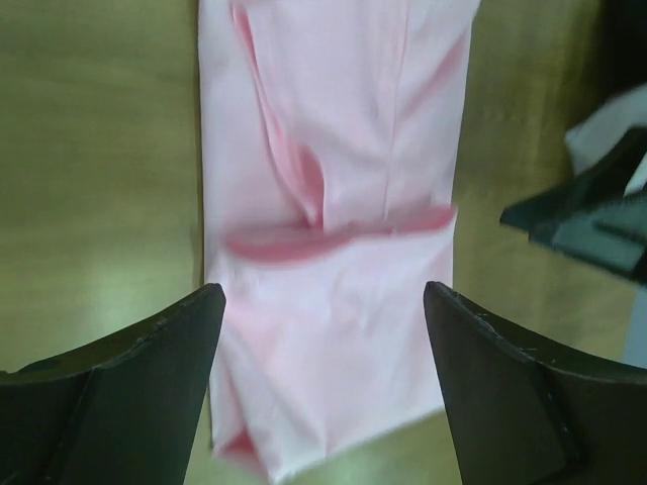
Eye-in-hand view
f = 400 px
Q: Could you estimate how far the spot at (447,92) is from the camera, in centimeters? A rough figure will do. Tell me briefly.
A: The range from the camera to the spot at (447,92) is 31 centimeters.
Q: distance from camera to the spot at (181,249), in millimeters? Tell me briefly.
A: The range from the camera to the spot at (181,249) is 236 millimeters.
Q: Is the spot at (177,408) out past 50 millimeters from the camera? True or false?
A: true
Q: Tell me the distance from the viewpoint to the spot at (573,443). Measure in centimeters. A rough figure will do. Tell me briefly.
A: Measured from the camera, the spot at (573,443) is 6 centimeters away.
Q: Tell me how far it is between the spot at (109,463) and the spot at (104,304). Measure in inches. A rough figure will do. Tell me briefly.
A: The real-world distance between the spot at (109,463) and the spot at (104,304) is approximately 7 inches.
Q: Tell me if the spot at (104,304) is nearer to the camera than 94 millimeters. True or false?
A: false
